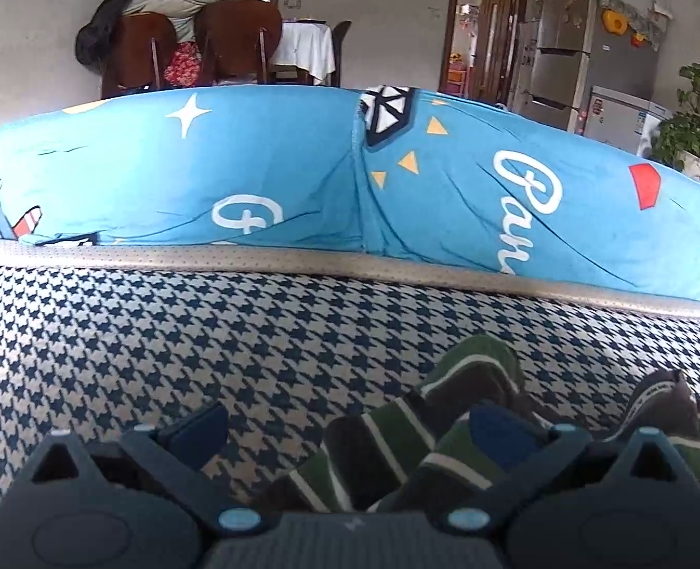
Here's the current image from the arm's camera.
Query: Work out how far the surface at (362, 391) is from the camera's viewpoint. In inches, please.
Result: 10.4
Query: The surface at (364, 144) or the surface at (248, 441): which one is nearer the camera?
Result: surface at (248, 441)
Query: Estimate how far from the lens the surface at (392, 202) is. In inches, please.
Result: 15.0
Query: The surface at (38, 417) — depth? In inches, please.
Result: 8.3
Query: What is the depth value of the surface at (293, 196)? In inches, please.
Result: 15.1
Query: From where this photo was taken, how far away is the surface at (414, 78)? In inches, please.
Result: 142.8
